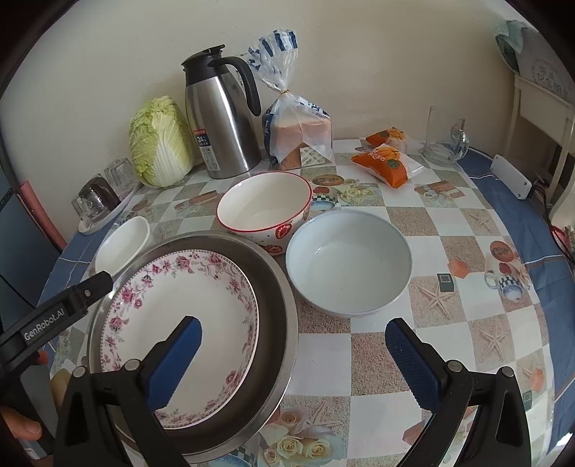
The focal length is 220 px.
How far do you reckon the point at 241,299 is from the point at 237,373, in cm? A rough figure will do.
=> 7
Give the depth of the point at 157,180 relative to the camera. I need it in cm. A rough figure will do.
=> 41
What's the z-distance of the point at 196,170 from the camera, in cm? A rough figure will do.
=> 49
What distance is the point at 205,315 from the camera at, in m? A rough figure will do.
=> 0.20
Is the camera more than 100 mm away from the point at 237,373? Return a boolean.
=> true
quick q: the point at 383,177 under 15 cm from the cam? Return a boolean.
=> false
